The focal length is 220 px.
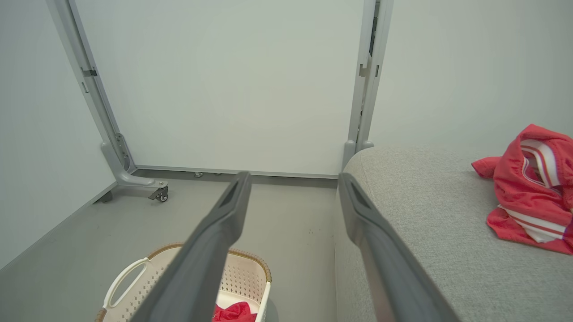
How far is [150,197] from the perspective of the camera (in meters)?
0.851

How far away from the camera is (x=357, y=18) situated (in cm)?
64.0

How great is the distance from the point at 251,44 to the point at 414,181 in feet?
2.051

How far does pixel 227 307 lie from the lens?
21.05 inches

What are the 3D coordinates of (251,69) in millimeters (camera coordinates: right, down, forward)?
(-113, -311, 744)

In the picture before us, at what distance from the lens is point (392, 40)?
65.1 cm

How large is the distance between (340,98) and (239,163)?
47.7 cm

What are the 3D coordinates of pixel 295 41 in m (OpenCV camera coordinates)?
(0.032, -0.378, 0.690)

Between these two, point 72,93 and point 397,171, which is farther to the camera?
point 72,93

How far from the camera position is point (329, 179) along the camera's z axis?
1.000 m

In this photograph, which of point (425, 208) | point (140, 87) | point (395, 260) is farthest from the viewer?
point (140, 87)

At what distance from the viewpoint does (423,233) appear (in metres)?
0.286

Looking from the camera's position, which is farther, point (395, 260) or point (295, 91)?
point (295, 91)

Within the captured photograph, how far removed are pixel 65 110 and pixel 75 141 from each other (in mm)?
101

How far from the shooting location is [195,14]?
2.242 feet

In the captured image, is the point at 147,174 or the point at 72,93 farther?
the point at 147,174

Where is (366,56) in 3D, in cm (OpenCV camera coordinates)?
(25.6, -33.0, 68.4)

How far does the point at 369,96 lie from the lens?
0.738 meters

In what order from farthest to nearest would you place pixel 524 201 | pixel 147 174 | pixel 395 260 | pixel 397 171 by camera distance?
1. pixel 147 174
2. pixel 397 171
3. pixel 524 201
4. pixel 395 260

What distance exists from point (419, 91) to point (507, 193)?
53.4cm

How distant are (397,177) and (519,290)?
220mm

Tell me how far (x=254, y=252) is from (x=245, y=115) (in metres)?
0.477

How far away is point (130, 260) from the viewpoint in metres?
0.660
